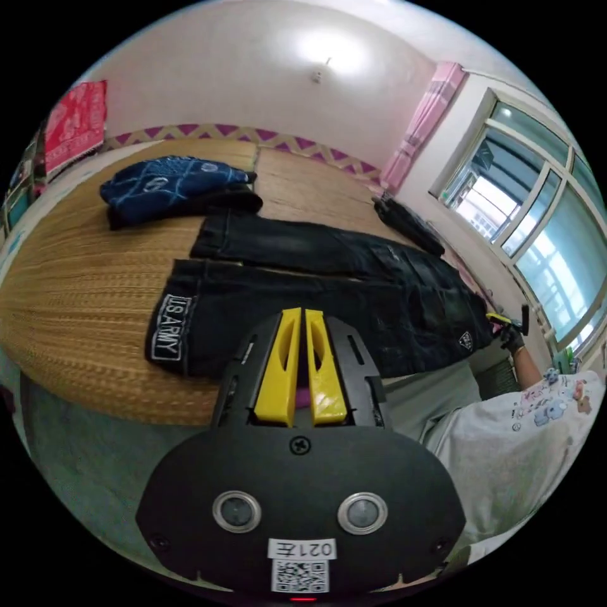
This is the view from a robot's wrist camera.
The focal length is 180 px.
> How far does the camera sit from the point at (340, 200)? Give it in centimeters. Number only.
61.3
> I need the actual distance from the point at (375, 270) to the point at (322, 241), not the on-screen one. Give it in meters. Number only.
0.125
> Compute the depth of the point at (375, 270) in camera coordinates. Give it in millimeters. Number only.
350
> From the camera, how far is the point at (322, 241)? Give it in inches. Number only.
13.6
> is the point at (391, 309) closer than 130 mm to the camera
no
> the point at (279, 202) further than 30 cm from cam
yes
